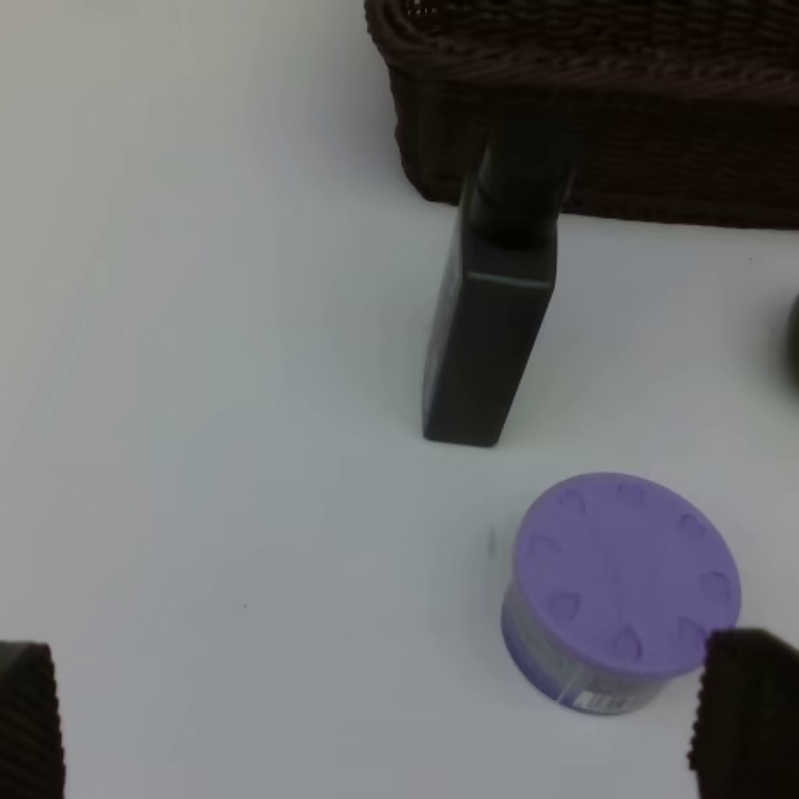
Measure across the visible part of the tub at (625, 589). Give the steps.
Actual size: about 8.5 cm
Edges: (530, 682), (687, 502)
Size in pixels = sqrt((687 - 530)^2 + (682 - 502)^2) = 239 px
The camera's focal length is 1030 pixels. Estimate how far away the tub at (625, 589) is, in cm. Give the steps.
Depth = focal length * actual size / size in pixels = 1030 * 8.5 / 239 = 36.6 cm
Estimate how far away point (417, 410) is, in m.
0.454
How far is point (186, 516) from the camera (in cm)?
41.2
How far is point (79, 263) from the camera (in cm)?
48.9
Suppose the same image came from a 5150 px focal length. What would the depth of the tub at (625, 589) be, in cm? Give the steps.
Depth = focal length * actual size / size in pixels = 5150 * 8.5 / 239 = 183.2 cm
